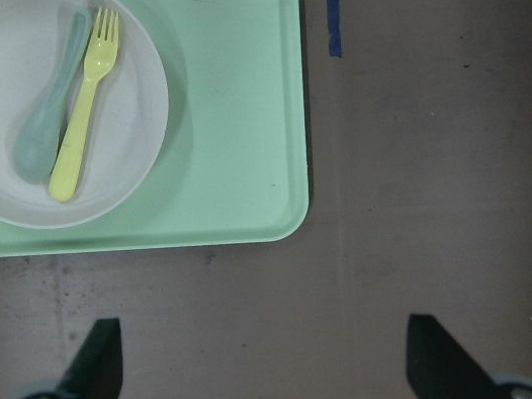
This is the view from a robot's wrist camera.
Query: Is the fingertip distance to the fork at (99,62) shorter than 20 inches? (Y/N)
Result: Y.
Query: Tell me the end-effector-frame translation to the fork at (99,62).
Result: Left by 4.4 inches, then up by 4.5 inches, then forward by 8.7 inches.
